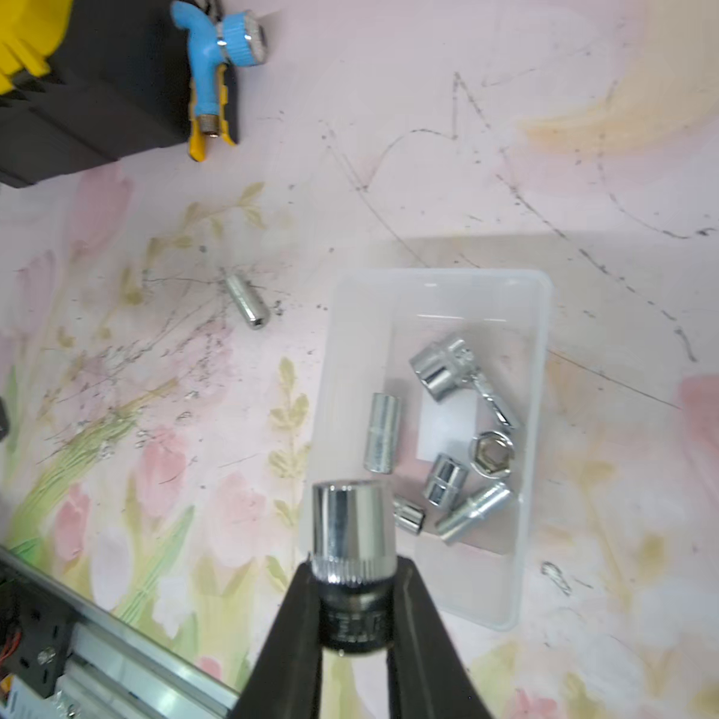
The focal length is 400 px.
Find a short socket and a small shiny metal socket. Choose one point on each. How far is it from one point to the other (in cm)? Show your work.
Short socket: at (410, 515), depth ≈ 24.6 cm
Small shiny metal socket: at (494, 495), depth ≈ 22.7 cm
Gap across the image ≈ 4.8 cm
Depth gap = 24.6 − 22.7 = 1.9 cm
Total distance = √(gap across the image² + depth gap²) = √(4.8² + 1.9²) = 5.2 cm
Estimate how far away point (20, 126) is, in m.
0.403
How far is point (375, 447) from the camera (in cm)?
26.0
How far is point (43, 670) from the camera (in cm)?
37.0
